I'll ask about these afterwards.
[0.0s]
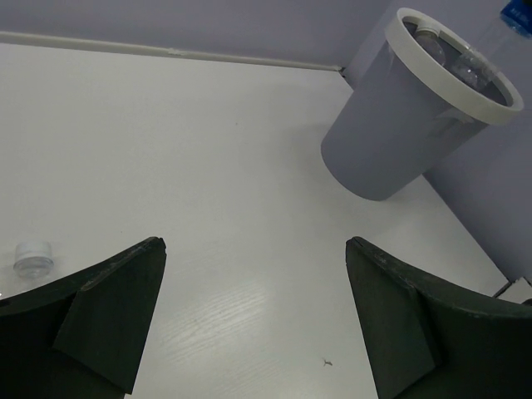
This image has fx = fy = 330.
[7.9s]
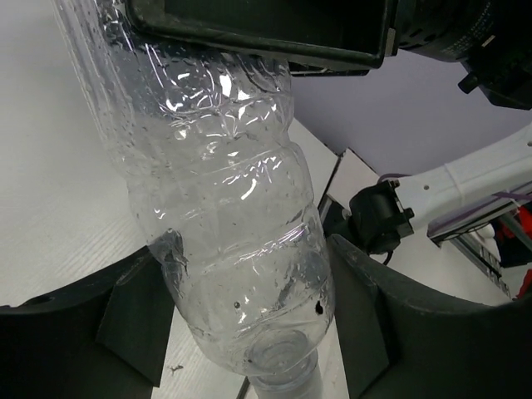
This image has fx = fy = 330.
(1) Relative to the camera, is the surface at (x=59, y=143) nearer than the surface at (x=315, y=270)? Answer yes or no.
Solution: no
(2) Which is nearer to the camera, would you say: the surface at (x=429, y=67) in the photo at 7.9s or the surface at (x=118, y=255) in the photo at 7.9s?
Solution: surface at (x=118, y=255) in the photo at 7.9s
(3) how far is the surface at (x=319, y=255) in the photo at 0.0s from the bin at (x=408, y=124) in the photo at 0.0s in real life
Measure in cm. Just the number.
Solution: 25.0
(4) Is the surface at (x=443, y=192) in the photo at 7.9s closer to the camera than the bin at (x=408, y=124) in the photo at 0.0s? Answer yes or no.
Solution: yes
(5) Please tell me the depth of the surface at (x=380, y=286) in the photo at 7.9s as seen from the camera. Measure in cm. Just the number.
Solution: 10.2
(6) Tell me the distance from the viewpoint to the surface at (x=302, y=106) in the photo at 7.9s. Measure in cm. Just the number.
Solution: 72.5
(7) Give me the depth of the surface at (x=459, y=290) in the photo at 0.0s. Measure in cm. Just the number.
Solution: 8.3
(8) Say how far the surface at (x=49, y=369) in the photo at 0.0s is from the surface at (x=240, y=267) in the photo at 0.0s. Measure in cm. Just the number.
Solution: 37.9
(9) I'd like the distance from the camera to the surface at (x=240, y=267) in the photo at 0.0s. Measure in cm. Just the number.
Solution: 44.8
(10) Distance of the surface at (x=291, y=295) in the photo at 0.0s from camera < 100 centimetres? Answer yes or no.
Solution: yes
